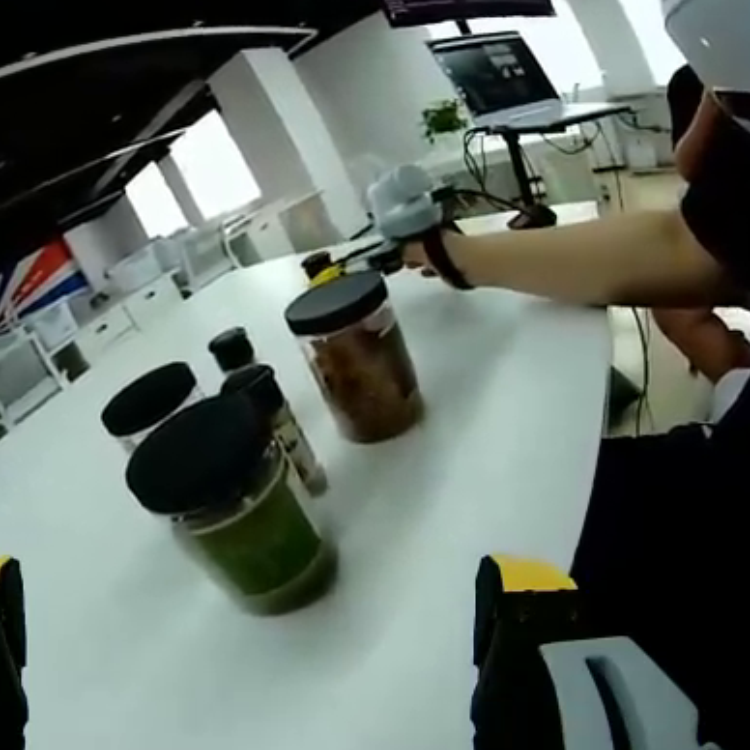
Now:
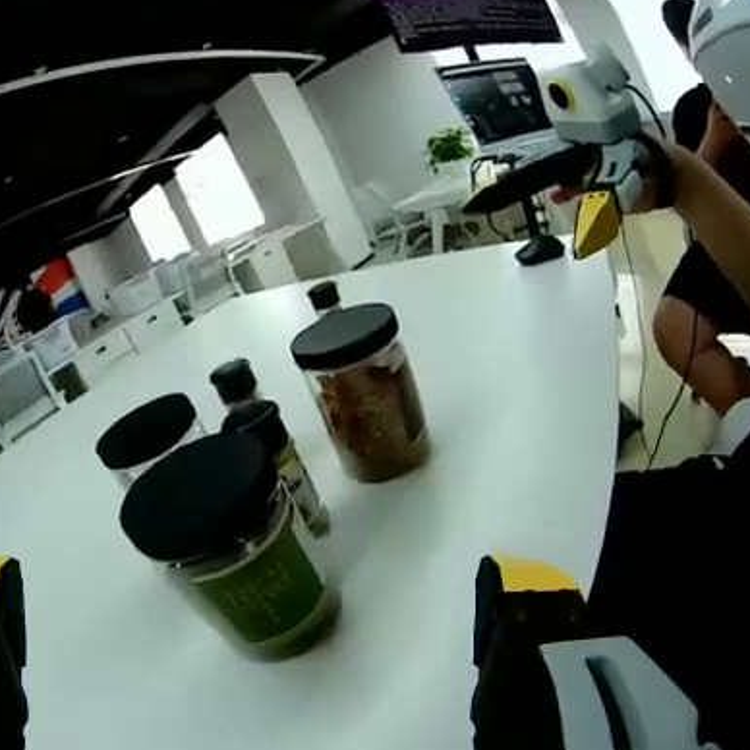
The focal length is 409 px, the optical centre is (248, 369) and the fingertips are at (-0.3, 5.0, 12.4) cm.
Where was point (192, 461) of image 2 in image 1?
[192, 423]
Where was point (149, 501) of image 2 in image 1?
[153, 462]
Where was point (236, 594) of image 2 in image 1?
[235, 547]
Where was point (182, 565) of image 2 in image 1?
[184, 519]
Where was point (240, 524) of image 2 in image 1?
[238, 480]
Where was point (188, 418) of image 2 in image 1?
[188, 384]
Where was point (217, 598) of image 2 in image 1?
[217, 551]
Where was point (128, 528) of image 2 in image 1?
[134, 488]
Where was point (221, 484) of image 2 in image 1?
[219, 443]
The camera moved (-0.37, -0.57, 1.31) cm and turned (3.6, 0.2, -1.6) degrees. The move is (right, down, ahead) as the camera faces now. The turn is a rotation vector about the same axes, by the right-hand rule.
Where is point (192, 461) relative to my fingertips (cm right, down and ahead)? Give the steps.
Same point in image 1: (192, 423)
Lens distortion: too large to triangulate
Depth: about 21.6 cm
Right of the camera = (x - centre x) * depth / focal length = (192 - 248) * 21.6 / 409 = -3.0 cm
Down from the camera = (y - centre y) * depth / focal length = (461 - 369) * 21.6 / 409 = 4.9 cm
From the fingertips = (right, down, depth) - fingertips = (-3.0, 4.9, 21.6) - (-0.3, 5.0, 12.4) = (-2.7, -0.1, 9.2) cm
If I closed now, would that point be between the fingertips? no
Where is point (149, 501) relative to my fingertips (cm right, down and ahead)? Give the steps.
Same point in image 1: (153, 462)
Lens distortion: too large to triangulate
Depth: about 19.6 cm
Right of the camera: about -5.0 cm
Down from the camera: about 6.7 cm
From the fingertips = (right, down, depth) - fingertips = (-5.0, 6.7, 19.6) - (-0.3, 5.0, 12.4) = (-4.7, 1.7, 7.2) cm
If I closed now, would that point be between the fingertips? no
